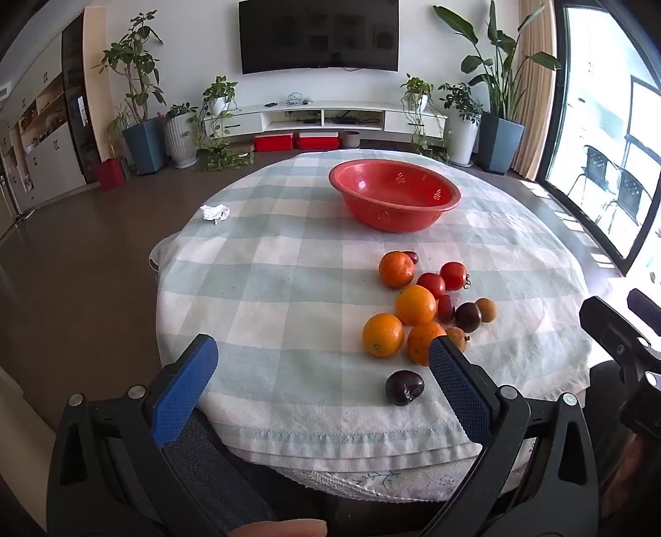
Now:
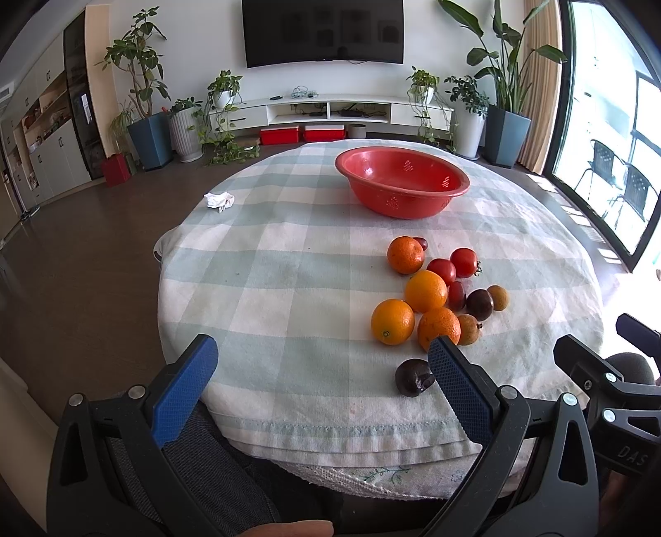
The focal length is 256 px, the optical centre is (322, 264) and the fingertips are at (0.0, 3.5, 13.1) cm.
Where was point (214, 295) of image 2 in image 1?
[211, 308]
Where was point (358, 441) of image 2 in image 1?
[351, 448]
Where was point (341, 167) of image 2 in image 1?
[334, 181]
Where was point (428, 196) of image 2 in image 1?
[419, 211]
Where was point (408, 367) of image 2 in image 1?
[398, 378]
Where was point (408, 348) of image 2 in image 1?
[398, 360]
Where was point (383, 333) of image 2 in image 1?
[373, 345]
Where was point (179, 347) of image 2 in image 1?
[178, 353]
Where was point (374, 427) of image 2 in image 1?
[366, 435]
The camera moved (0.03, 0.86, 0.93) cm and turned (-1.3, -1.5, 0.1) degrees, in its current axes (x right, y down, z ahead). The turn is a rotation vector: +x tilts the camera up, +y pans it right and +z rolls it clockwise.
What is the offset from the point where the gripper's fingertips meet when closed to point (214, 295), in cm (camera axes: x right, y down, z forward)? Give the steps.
Match in image 1: (211, 308)
Lens distortion: small
With the camera's turn undone = (211, 308) rotated by (1.3, 1.5, -0.1) degrees = (219, 302)
Disparity in y = 302 - 295 = 7 px, too small to triangulate
Depth by eye ≈ 24.4 cm
Right of the camera ≈ -11.1 cm
Down from the camera ≈ 3.2 cm
From the fingertips = (right, down, depth) - fingertips = (-11.1, 3.2, 24.4) - (0.0, 3.5, 13.1) = (-11.1, -0.3, 11.3) cm
Would closing now pinch that exact spot? no
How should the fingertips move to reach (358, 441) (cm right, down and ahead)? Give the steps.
Match in image 1: (351, 448)
Lens distortion: too large to triangulate
Depth by eye ≈ 14.1 cm
Right of the camera ≈ 2.5 cm
Down from the camera ≈ 12.0 cm
From the fingertips = (right, down, depth) - fingertips = (2.5, 12.0, 14.1) - (0.0, 3.5, 13.1) = (2.5, 8.5, 1.0) cm
Would closing now pinch that exact spot? no
